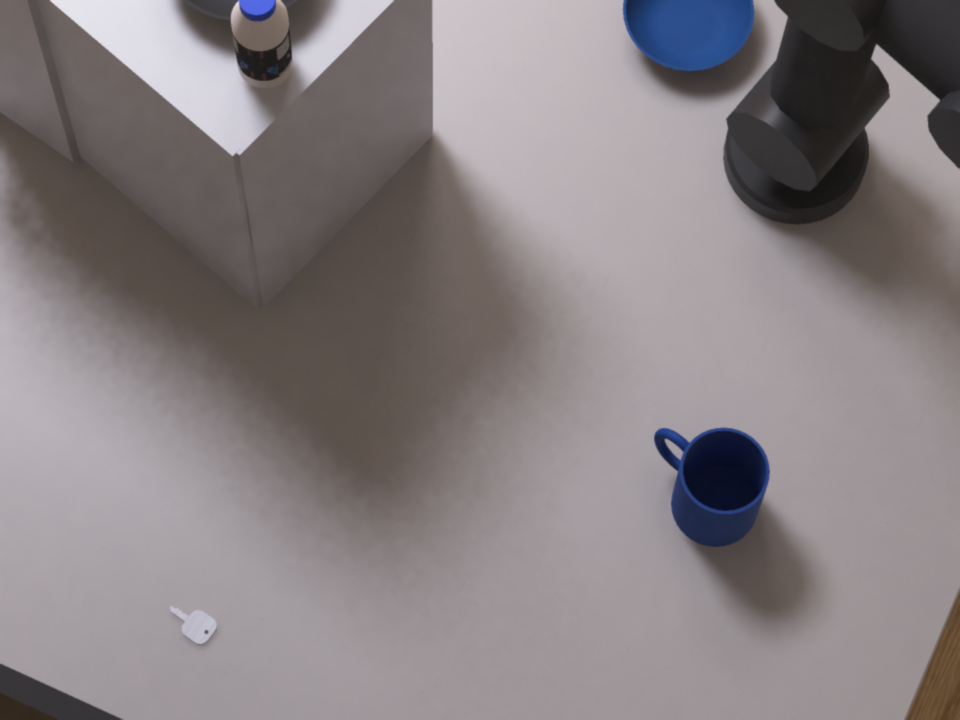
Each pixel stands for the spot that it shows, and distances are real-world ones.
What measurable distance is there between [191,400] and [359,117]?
0.333 meters

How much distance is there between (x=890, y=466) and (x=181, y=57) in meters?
0.787

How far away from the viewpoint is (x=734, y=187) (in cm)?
307.6

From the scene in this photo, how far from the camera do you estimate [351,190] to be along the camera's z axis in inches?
118.58

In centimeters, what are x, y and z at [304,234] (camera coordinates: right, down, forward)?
(-16.4, -11.7, 298.7)

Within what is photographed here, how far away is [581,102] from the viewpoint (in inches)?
122.69

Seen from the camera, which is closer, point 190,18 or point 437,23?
point 190,18

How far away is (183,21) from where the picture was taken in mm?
2721

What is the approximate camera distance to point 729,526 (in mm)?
2910

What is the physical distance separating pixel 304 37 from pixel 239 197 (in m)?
0.155

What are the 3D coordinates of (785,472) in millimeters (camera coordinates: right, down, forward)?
(287, 106, 2998)

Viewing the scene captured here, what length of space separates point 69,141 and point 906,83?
2.674 feet

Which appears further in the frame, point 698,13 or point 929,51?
point 698,13

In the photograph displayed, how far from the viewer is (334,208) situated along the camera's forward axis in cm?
300.8

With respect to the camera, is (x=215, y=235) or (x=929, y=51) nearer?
(x=929, y=51)

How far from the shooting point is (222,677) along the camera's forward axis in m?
2.928

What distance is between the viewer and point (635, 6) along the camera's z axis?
313.0cm

